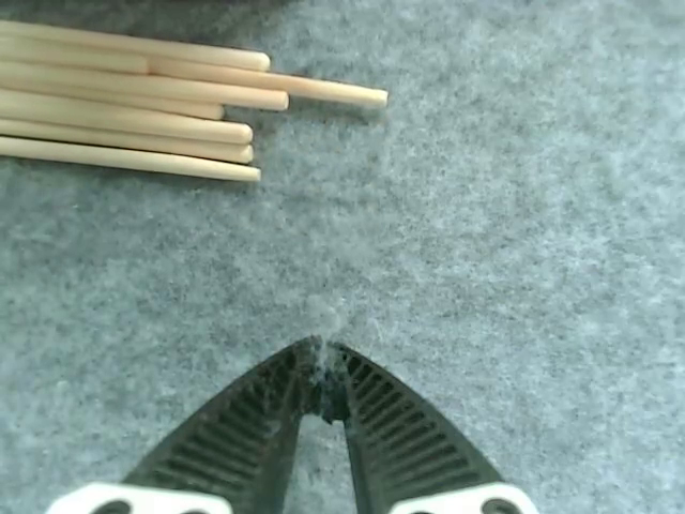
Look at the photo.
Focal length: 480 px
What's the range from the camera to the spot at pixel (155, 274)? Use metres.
Looks like 0.144 m.
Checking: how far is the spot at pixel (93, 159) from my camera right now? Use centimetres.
I'd say 14.7 cm.
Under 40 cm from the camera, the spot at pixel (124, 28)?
yep
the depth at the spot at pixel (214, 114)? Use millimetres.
Estimated at 148 mm.
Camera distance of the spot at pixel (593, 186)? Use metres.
0.141 m or so.
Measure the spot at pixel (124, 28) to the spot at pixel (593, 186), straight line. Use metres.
Around 0.156 m, point to point.
